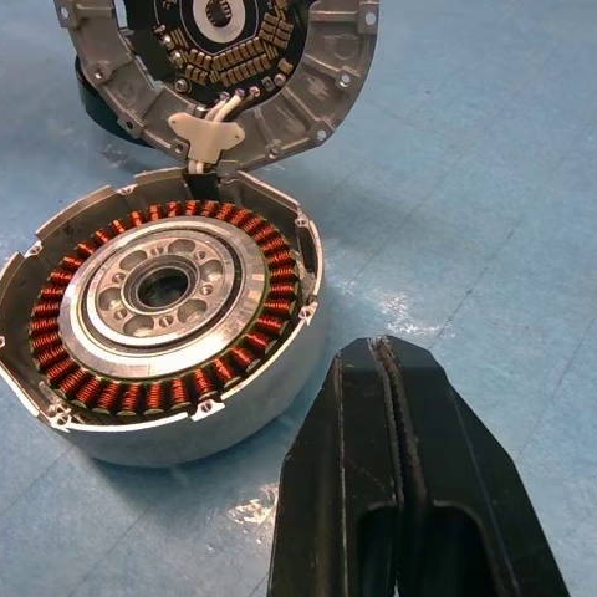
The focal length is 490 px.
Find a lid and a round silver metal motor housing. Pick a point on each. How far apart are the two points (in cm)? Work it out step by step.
Lid: at (248, 80), depth: about 16.0 cm
Round silver metal motor housing: at (127, 332), depth: about 14.1 cm
Offset in the image plane: about 8.7 cm
Depth offset = 16.0 - 14.1 = 1.9 cm
Straight-line distance = sqrt(offset in the image plane^2 + depth offset^2) = sqrt(8.7^2 + 1.9^2) = 8.9 cm
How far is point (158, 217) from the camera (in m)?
0.171
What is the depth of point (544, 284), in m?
0.174
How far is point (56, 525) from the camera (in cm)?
14.0
